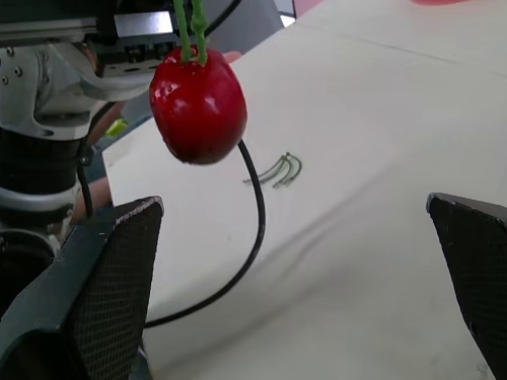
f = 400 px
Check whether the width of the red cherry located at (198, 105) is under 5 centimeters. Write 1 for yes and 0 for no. 1
